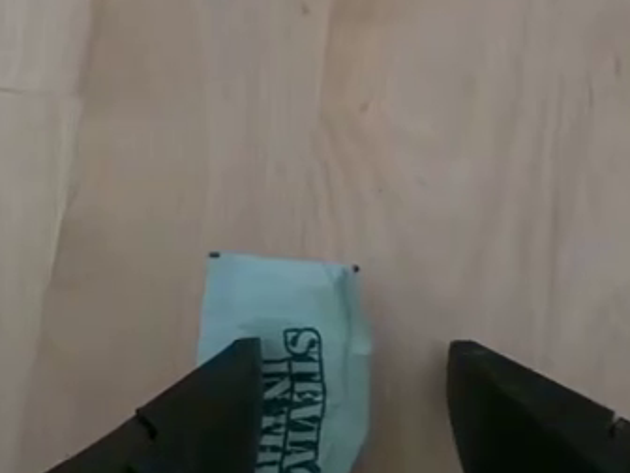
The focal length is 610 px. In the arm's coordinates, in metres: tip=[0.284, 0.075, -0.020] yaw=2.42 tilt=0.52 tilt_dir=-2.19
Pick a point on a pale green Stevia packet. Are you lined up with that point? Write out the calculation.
Pale green Stevia packet: at (293, 370)
Going straight down, the gripper lands at: (350, 364)
Error right in the picture ≈ -0.009 m
Error up in the picture ≈ 0.000 m
Picture right, in the arm's axes = (cos(yaw), sin(yaw)) = (cos(2.42), sin(2.42)) = (-0.751, 0.661)
Picture up, in the arm's axes = (-sin(yaw), cos(yaw)) = (-0.661, -0.751)
Move = error right × picture right + error up × picture up = -0.009 × (-0.751, 0.661) + 0.000 × (-0.661, -0.751) = (0.007, -0.006) m
New position = tip + move = (0.284, 0.075) + (0.007, -0.006) = (0.291, 0.069) m
Distance to move = √(0.007² + (-0.006)²) = 0.009 m
Lined up (within 0.02 m)? 0.009 < 0.02, so yes
